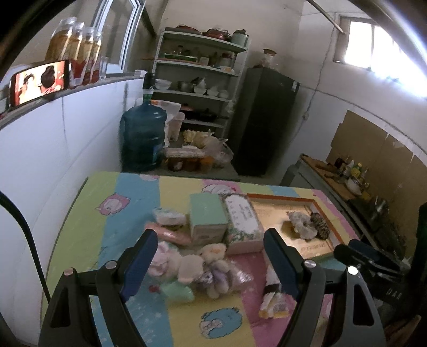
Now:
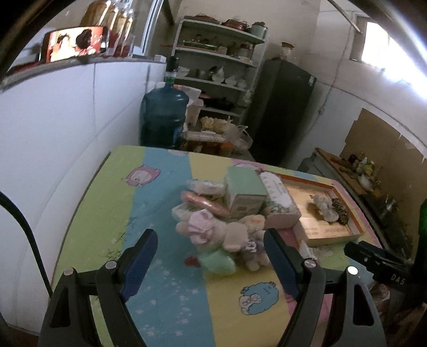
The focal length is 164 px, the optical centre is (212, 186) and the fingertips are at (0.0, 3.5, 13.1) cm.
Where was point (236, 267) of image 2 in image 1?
[195, 295]
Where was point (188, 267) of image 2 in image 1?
[151, 293]
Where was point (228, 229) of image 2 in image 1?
[182, 263]
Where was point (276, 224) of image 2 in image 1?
[241, 249]
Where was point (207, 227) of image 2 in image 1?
[162, 261]
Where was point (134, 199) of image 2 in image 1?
[105, 229]
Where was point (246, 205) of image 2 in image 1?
[208, 233]
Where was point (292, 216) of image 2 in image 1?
[257, 242]
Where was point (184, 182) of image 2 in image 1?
[151, 210]
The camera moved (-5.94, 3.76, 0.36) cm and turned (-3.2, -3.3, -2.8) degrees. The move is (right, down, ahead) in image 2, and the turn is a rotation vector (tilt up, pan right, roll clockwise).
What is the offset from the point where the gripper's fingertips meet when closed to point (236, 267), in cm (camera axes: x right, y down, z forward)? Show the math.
Match in image 1: (195, 295)
Lens distortion: too large to triangulate
Estimated depth ≈ 24.6 cm
Right of the camera ≈ 4.1 cm
Down from the camera ≈ 13.3 cm
From the fingertips = (right, down, depth) − fingertips = (4.1, 13.3, 24.6) − (0.0, 3.5, 13.1) = (4.1, 9.8, 11.5) cm
Between the fingers? no
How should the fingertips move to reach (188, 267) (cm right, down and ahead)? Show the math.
Match in image 1: (151, 293)
Lens distortion: too large to triangulate
Estimated depth ≈ 23.0 cm
Right of the camera ≈ -3.7 cm
Down from the camera ≈ 12.4 cm
From the fingertips = (right, down, depth) − fingertips = (-3.7, 12.4, 23.0) − (0.0, 3.5, 13.1) = (-3.7, 8.9, 9.9) cm
Between the fingers? no
